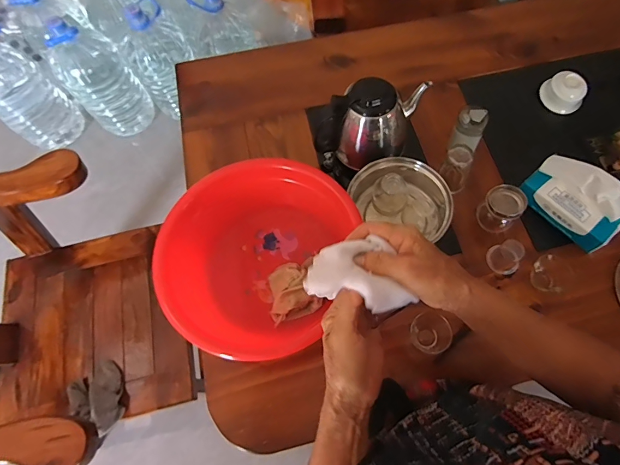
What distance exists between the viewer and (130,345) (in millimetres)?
961

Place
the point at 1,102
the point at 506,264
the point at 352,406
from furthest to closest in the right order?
the point at 1,102, the point at 506,264, the point at 352,406

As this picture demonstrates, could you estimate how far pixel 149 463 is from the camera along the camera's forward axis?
123.0cm

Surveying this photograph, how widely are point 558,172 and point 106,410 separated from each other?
1013 mm

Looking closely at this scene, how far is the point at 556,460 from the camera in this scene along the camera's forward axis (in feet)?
0.76

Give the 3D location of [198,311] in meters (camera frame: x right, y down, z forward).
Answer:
(-0.155, 0.112, 0.558)

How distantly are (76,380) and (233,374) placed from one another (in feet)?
1.85

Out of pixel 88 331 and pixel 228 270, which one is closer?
pixel 228 270

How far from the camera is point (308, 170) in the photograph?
0.61m

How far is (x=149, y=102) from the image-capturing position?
5.350 ft

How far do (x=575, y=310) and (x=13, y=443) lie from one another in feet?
2.98

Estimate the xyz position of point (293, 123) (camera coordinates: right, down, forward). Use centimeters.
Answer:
(-3.0, -21.2, 75.2)

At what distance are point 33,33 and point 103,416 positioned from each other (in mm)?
1461

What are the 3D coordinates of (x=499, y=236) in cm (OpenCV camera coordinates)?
(33.1, 0.7, 63.9)

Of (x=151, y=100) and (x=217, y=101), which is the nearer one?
(x=217, y=101)

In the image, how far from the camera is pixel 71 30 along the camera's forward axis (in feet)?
4.29

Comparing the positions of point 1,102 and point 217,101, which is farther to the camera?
point 1,102

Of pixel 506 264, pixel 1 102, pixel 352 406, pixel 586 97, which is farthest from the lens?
pixel 1 102

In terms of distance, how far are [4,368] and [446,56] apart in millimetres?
1225

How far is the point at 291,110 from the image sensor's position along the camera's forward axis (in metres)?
0.79

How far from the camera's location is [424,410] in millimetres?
396

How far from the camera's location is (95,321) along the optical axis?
0.99m

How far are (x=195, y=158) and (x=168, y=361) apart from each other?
49.5 centimetres
